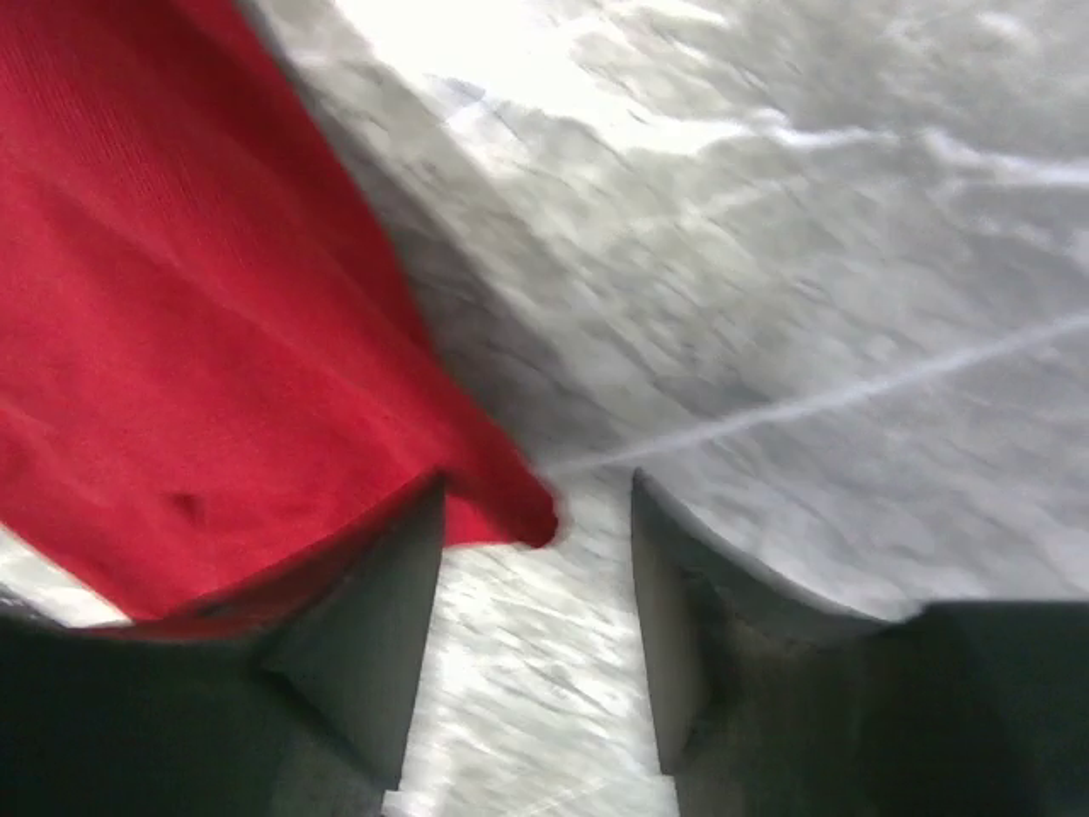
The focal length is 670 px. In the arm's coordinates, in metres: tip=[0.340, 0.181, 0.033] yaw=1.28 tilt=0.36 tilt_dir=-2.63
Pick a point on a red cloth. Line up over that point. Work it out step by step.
Red cloth: pixel (228, 395)
Going straight down, the gripper lands at: (534, 488)
Error right in the picture ≈ -0.077 m
Error up in the picture ≈ 0.012 m
Picture right, in the arm's axes = (cos(yaw), sin(yaw)) = (cos(1.28), sin(1.28)) = (0.287, 0.958)
Picture up, in the arm's axes = (-sin(yaw), cos(yaw)) = (-0.958, 0.287)
Move = error right × picture right + error up × picture up = -0.077 × (0.287, 0.958) + 0.012 × (-0.958, 0.287) = (-0.034, -0.070) m
Goal = tip + move = (0.340, 0.181) + (-0.034, -0.070) = (0.306, 0.111) m
Length of the move = √((-0.034)² + (-0.070)²) = 0.078 m
Lined up to begin with (within 0.02 m)? 0.078 ≥ 0.02, so no
